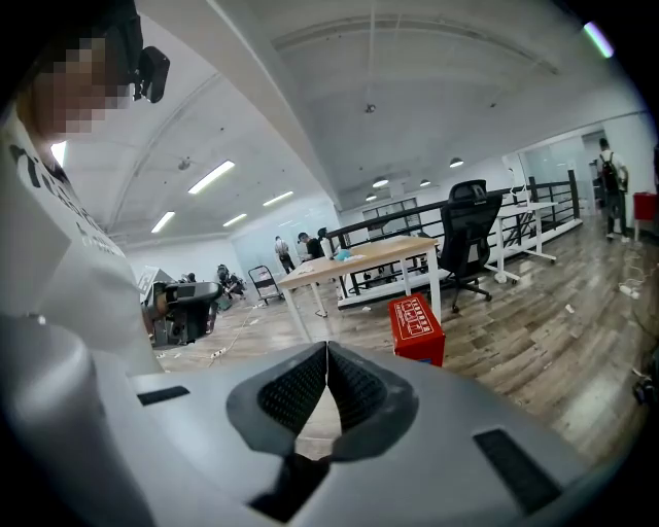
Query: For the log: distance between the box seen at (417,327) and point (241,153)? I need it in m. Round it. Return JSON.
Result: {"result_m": 4.5}
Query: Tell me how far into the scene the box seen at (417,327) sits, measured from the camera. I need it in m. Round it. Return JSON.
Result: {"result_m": 0.6}
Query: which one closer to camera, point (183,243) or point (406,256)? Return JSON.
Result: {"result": "point (406,256)"}
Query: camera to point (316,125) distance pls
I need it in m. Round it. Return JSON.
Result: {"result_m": 2.7}
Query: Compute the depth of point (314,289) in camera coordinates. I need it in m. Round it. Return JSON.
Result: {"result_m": 1.9}
